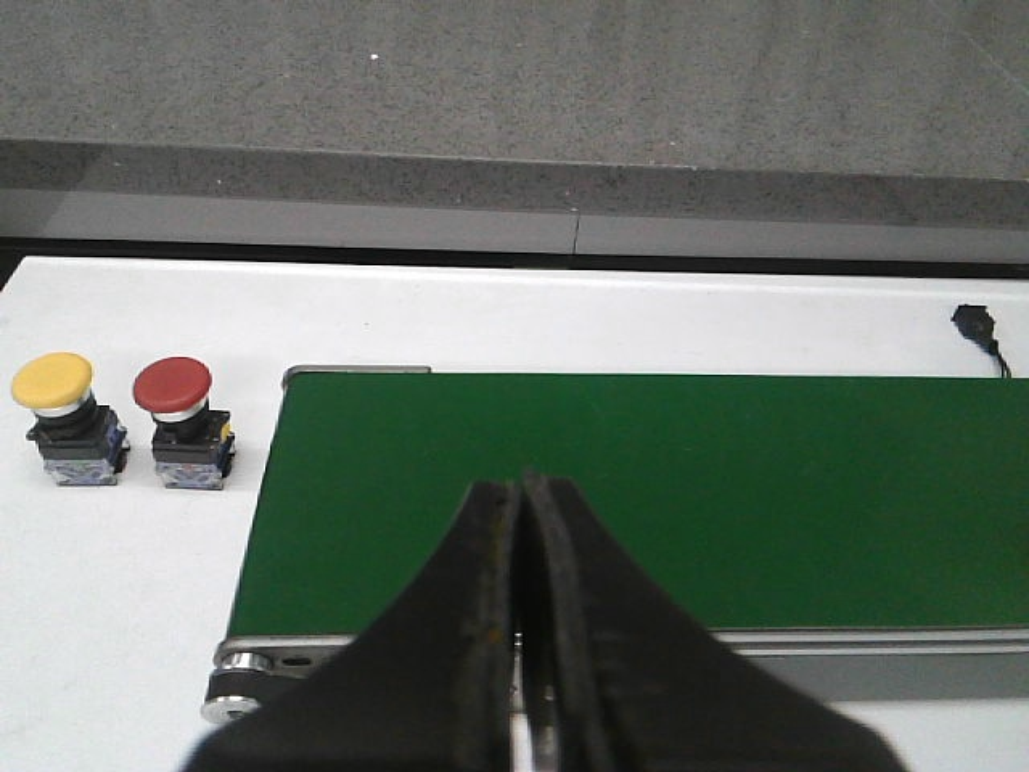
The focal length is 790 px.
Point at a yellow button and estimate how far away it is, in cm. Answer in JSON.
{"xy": [52, 381], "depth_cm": 40.6}
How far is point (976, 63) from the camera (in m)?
0.710
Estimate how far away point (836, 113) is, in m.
0.622
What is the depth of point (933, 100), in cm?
64.7
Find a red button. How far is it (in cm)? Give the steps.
Location: (172, 385)
Edges: (134, 385), (209, 385)
Size in pixels = 209 - 134 = 75 px
True size ≈ 3.7 cm
Distance from the camera = focal length · true size / size in pixels = 790 · 3.7 / 75 = 39.0 cm
